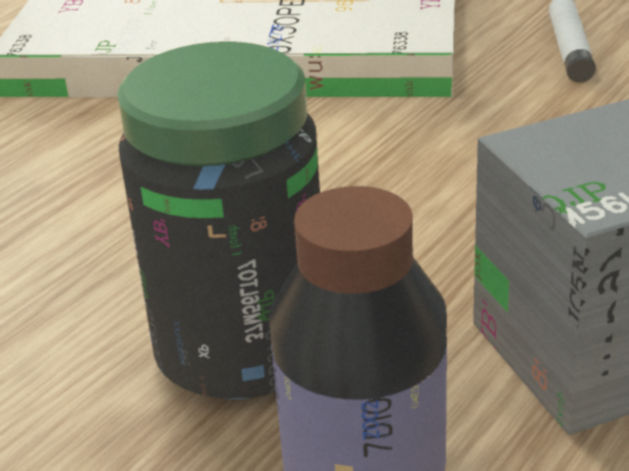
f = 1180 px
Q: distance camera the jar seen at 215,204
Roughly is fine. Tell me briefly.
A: 343 millimetres.
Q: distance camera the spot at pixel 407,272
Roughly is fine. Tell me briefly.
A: 300 millimetres.
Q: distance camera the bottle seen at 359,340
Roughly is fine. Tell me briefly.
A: 296 millimetres.
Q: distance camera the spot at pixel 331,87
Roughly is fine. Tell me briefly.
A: 566 millimetres.
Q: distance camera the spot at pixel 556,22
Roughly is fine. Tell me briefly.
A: 600 millimetres.
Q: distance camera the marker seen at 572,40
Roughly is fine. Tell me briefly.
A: 574 millimetres.
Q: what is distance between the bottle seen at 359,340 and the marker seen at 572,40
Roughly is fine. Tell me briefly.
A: It comes to 325 millimetres.
